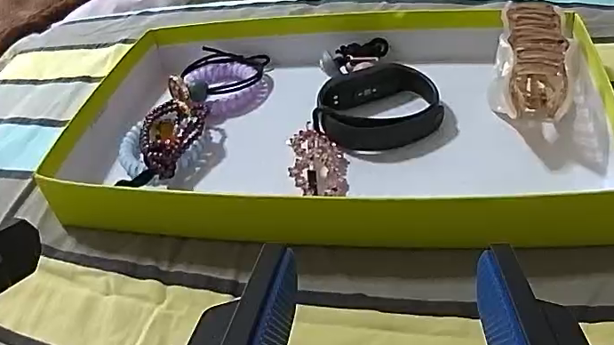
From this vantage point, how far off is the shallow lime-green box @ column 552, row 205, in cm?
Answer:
approx. 20.0 cm
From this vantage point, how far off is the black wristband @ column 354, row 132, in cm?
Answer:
approx. 26.4 cm
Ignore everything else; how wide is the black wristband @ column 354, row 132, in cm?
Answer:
approx. 6.9 cm
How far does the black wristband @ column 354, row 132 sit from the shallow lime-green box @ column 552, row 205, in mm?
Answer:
approx. 105 mm
